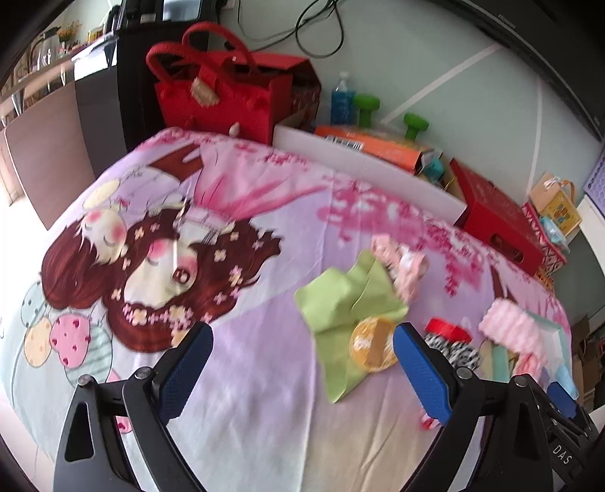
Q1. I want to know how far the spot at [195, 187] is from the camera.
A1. Around 29 cm.

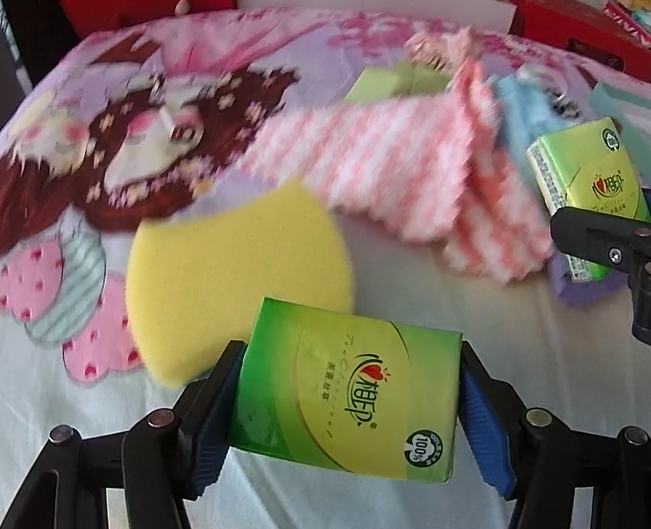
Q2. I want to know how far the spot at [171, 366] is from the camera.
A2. Around 13 cm.

